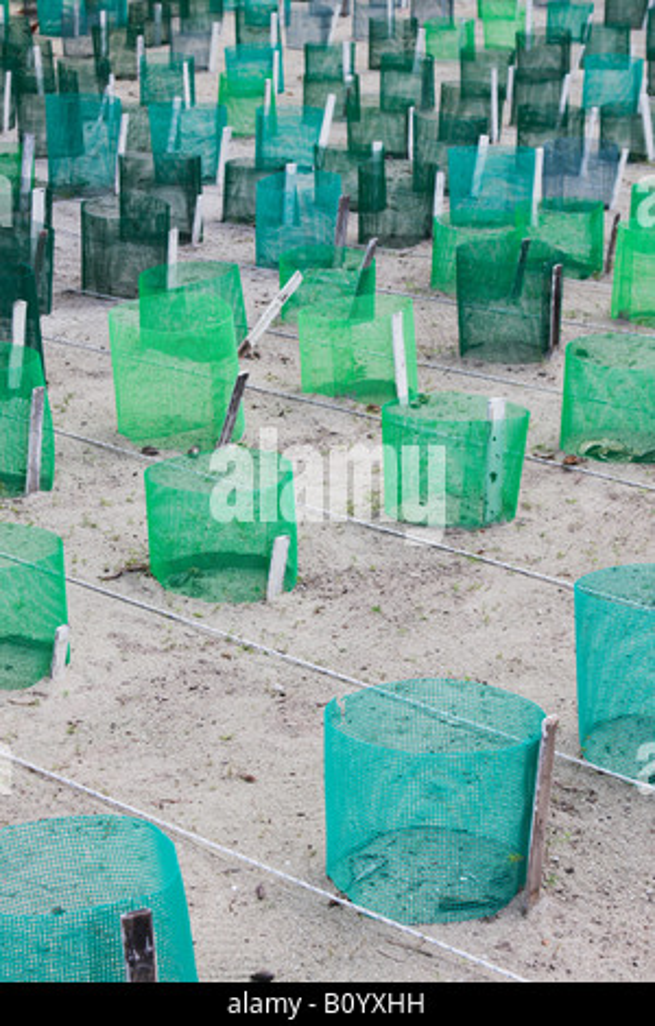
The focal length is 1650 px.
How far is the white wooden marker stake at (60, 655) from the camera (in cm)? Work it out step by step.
Edges: (64, 624), (58, 677)
True span ≈ 31.3 cm
Apparent span = sqrt((64 - 58)^2 + (677 - 624)^2) = 53 px
Distance = focal length * true span / apparent span = 1650 * 31.3 / 53 = 974.4 cm
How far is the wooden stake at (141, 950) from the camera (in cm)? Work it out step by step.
Edges: (135, 910), (142, 982)
True span ≈ 27.0 cm
Apparent span = sqrt((142 - 135)^2 + (982 - 910)^2) = 72 px
Distance = focal length * true span / apparent span = 1650 * 27.0 / 72 = 618.8 cm
